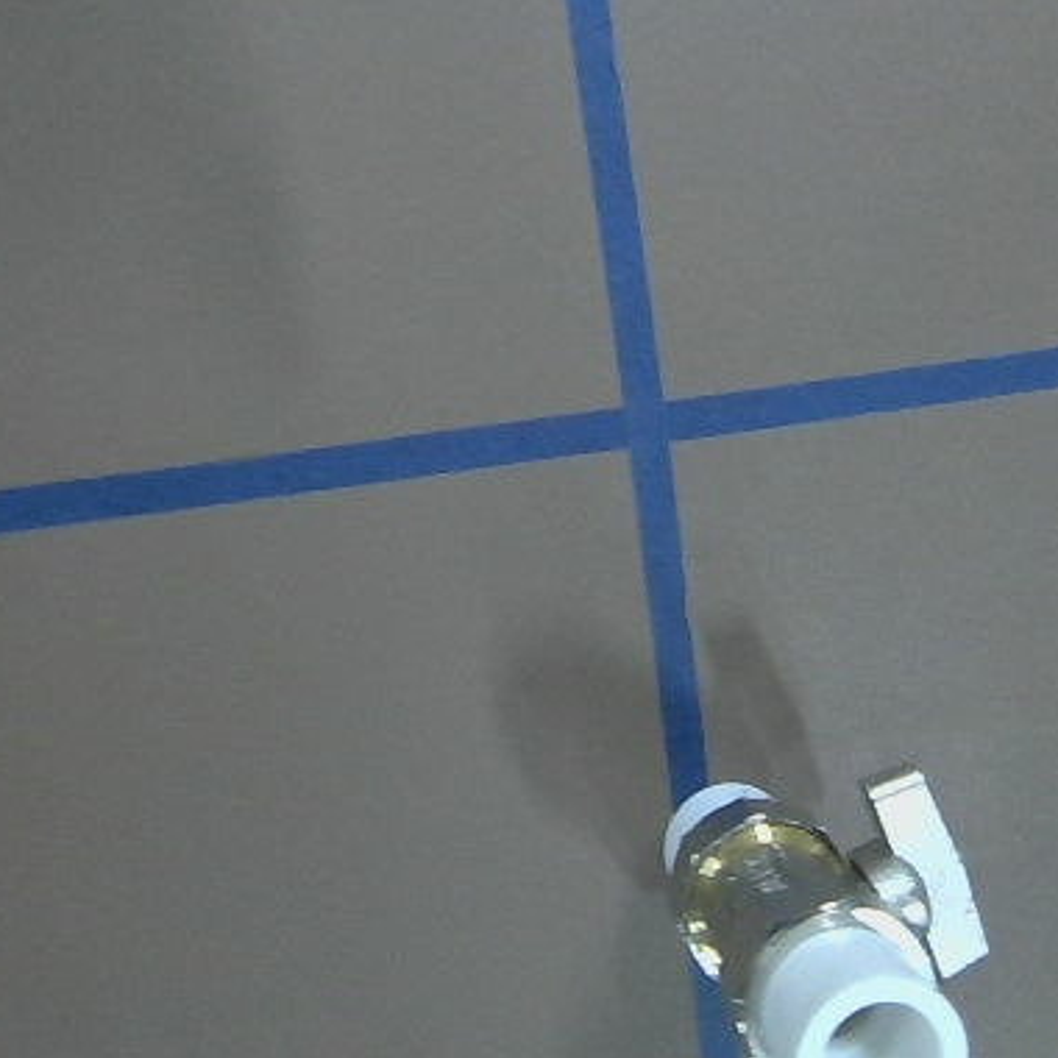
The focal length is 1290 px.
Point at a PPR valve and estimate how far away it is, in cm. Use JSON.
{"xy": [831, 945], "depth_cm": 24.5}
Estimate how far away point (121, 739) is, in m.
0.304
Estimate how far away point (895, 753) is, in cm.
32.9
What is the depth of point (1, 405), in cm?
29.3
